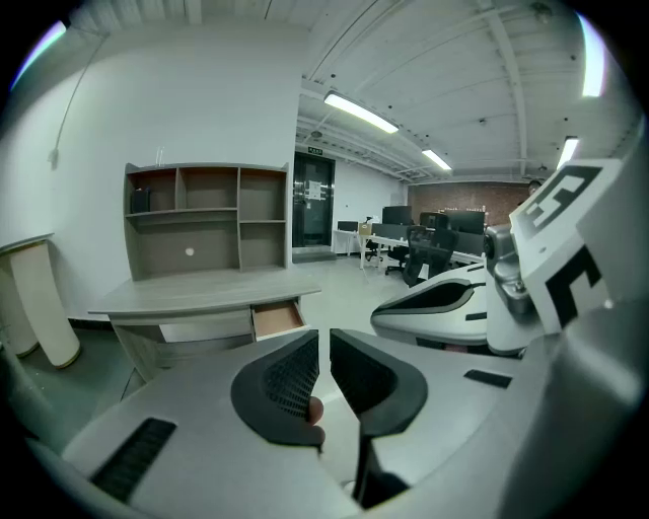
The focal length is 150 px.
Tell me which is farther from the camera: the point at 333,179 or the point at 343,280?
the point at 333,179

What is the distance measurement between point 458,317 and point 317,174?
4158 millimetres

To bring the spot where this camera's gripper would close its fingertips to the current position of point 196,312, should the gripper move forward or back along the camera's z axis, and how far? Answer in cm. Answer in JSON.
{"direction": "forward", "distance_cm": 32.3}

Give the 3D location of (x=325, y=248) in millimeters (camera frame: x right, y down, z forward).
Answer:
(48, -239, 4107)

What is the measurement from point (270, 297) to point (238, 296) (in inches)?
4.73

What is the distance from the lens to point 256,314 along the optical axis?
59.7 centimetres

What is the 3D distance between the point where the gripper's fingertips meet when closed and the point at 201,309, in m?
0.528

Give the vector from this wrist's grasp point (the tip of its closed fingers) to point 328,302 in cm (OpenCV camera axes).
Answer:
(5.3, 51.0, 176.1)

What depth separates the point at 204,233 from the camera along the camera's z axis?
2.358ft

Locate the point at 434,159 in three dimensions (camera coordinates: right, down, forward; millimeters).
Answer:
(2373, -2097, 2513)

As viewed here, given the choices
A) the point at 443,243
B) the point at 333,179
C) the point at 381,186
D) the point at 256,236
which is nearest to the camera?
the point at 256,236

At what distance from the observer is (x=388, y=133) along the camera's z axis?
240.7 cm

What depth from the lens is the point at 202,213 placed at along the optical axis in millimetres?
678

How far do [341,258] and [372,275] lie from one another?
1.217 meters

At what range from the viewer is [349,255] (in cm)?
434.4

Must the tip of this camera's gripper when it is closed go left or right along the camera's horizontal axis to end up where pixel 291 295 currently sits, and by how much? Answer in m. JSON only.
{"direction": "left", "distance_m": 0.128}

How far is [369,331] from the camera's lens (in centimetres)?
134.2

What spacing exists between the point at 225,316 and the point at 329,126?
3140 millimetres

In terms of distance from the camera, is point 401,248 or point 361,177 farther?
point 361,177

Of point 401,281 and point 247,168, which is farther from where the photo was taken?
point 401,281

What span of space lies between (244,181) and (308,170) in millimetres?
3257

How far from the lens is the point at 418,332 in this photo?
0.291 ft

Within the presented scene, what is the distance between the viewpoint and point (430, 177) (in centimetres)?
414.9

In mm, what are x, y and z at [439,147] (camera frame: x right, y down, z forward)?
(2607, -2477, 2497)

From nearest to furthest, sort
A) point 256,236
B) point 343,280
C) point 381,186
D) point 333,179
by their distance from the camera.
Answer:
1. point 256,236
2. point 343,280
3. point 333,179
4. point 381,186

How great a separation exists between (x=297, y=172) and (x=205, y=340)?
12.197 feet

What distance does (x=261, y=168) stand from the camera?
683mm
